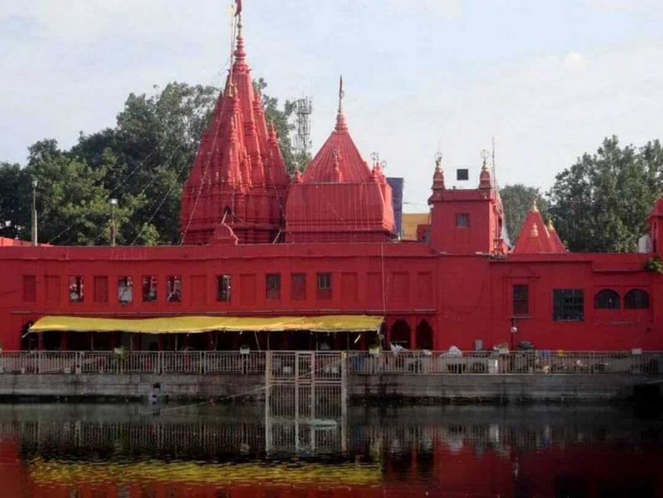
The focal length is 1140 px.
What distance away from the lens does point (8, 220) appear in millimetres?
77491

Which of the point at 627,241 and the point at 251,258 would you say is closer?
the point at 251,258

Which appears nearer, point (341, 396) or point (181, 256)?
point (341, 396)

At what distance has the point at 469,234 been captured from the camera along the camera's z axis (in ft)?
156

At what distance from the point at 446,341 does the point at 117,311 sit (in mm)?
14406

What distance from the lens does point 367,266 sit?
48.1 metres

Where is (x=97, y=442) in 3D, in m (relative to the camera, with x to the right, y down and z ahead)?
(-7.32, 6.04, 35.58)

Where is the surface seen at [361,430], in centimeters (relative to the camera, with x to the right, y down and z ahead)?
(99, 597, 3756)

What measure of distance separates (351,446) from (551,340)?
1469cm

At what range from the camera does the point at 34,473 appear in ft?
100

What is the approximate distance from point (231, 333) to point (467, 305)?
10272 mm

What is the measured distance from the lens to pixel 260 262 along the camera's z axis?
48.9 metres

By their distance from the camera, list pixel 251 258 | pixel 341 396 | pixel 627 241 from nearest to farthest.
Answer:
pixel 341 396 → pixel 251 258 → pixel 627 241

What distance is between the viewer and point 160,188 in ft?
242

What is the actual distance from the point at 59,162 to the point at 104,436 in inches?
1464

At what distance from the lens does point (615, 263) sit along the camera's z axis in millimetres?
46160

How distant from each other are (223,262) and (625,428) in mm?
19435

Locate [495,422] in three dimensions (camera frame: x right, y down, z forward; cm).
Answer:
(559, 590, 3883)

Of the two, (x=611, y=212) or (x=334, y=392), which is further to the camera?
(x=611, y=212)

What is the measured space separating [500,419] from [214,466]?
12.1 m

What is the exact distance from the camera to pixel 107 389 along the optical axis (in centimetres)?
4487

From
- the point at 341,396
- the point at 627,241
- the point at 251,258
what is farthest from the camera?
the point at 627,241

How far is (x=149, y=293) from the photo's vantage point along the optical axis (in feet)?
164
